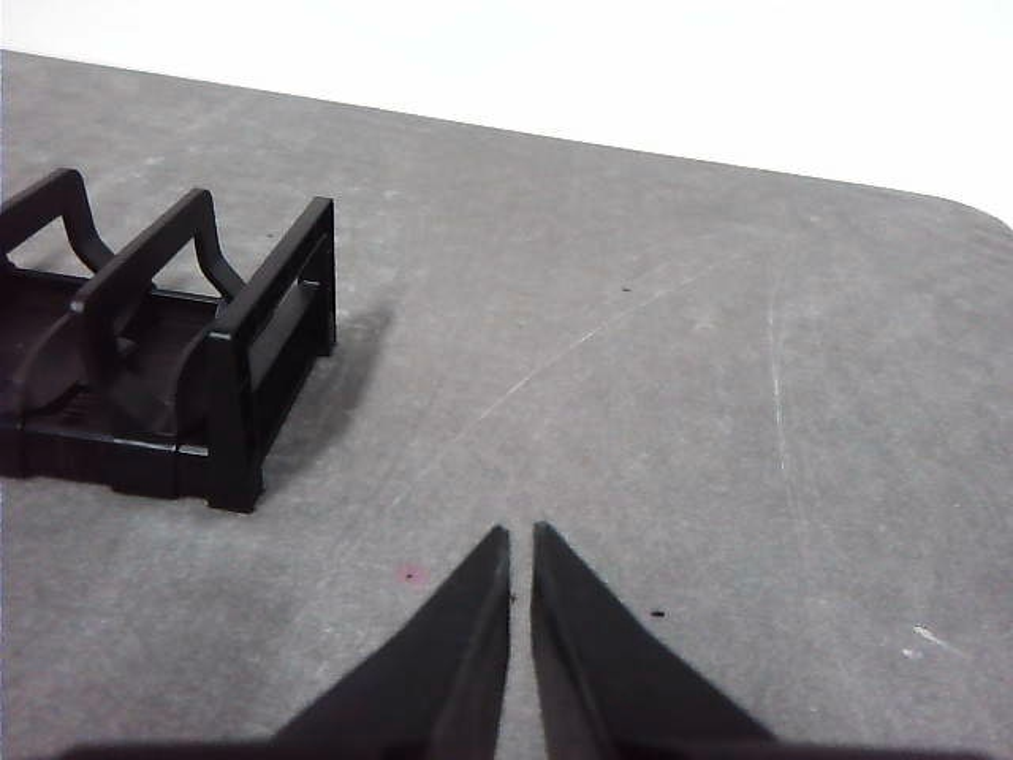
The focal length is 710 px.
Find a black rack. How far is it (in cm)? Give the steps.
Pixel: (163, 418)
Edges: (143, 492), (175, 203)
Apparent span = √((175 − 143)² + (492 − 203)²) = 291 px
True span ≈ 11.6 cm
Distance from the camera = focal length × true span / apparent span = 710 × 11.6 / 291 = 28.3 cm
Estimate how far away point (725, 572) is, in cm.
27.6
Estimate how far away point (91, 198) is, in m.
0.45
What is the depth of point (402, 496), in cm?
28.5
